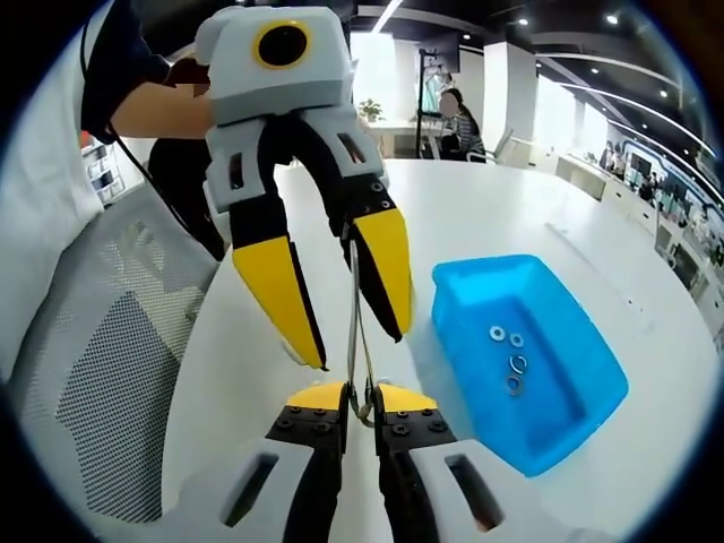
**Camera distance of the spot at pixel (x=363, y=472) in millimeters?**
115 millimetres

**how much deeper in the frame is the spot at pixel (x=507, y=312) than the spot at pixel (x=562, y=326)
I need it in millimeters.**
51 millimetres

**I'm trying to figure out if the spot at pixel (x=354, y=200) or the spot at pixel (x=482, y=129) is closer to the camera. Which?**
the spot at pixel (x=354, y=200)

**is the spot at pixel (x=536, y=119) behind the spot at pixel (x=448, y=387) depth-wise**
yes

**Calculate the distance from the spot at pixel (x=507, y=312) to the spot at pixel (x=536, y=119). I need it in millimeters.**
4766 millimetres

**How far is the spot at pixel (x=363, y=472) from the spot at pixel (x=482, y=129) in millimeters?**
4719 millimetres

